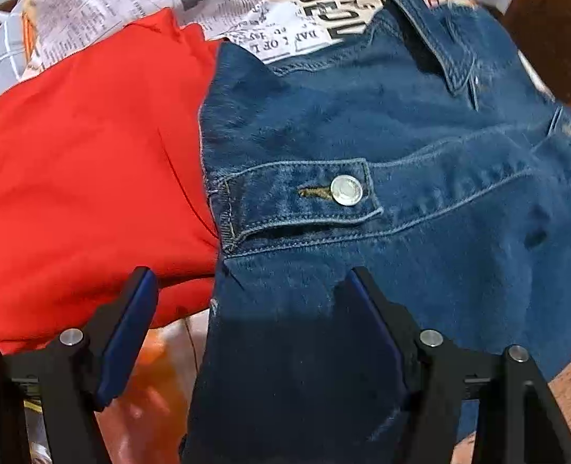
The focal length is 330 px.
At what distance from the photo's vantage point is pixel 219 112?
0.548 ft

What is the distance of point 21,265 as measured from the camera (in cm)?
14.5

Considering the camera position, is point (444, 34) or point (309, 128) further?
point (444, 34)

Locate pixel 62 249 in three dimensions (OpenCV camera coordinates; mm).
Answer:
(-123, 14, 152)

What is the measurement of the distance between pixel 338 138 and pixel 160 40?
153mm

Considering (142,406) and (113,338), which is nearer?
(113,338)

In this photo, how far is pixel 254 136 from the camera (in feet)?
0.551

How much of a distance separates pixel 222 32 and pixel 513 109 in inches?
12.26

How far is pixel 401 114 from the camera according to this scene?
215 millimetres

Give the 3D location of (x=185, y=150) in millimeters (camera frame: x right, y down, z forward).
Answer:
(-62, -50, 191)

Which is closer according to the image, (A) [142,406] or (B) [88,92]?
(A) [142,406]

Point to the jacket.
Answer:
(409,176)

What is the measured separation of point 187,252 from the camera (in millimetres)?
182

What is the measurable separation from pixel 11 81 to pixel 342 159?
0.336m

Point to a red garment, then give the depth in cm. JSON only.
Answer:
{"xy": [91, 176], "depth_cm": 17.9}

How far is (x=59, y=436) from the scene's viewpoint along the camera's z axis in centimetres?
4.3

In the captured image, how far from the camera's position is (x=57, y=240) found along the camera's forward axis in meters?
0.154

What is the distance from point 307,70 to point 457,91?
0.131 metres

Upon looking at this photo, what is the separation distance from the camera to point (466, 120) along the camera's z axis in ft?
0.729
